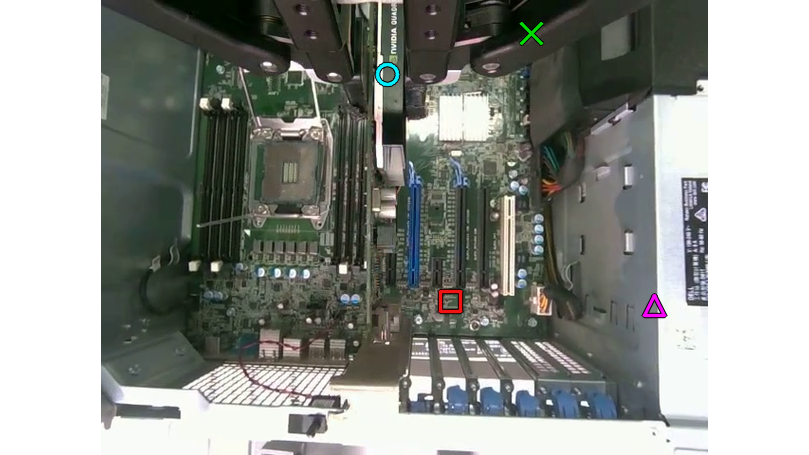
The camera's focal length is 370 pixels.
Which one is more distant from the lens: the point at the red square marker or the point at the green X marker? point at the red square marker
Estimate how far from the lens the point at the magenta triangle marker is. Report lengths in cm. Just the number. 18.8
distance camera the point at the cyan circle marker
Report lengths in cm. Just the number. 12.5
